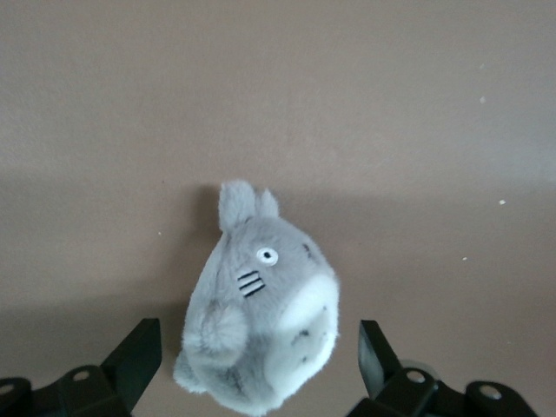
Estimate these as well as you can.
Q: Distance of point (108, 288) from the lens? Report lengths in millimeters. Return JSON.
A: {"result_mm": 182}
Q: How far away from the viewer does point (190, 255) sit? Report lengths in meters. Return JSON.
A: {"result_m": 0.195}
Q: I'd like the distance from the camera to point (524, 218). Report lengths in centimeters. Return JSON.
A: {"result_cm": 29.0}
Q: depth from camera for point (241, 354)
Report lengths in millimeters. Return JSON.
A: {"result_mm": 137}
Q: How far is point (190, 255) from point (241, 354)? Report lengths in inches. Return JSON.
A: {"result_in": 3.0}
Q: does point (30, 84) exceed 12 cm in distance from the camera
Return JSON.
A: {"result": true}
